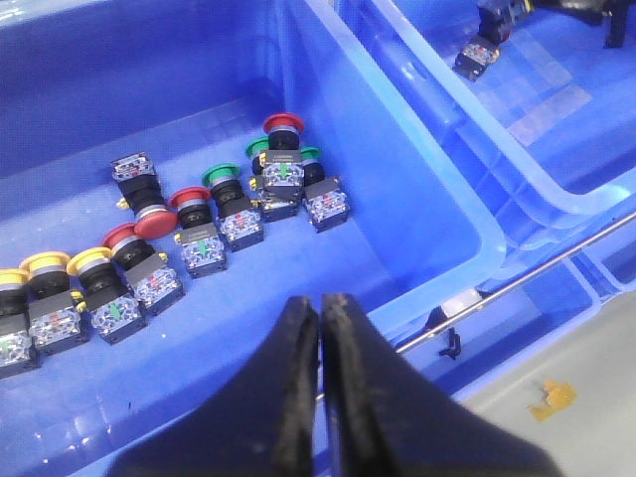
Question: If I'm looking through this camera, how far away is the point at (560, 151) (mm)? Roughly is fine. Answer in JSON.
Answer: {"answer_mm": 551}

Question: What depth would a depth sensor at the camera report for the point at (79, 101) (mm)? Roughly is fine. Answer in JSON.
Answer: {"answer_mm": 431}

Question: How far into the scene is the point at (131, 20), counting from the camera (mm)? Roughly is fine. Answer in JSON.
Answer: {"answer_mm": 391}

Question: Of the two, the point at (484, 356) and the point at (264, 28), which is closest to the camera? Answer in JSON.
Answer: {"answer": "point at (264, 28)"}

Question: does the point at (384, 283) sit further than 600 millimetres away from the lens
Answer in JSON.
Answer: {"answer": false}

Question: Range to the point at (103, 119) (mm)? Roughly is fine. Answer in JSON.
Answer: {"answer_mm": 462}

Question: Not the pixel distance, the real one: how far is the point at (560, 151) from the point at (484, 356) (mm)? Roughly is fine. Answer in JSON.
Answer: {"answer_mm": 570}

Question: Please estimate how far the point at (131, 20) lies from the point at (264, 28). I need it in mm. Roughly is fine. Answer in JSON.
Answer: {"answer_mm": 125}

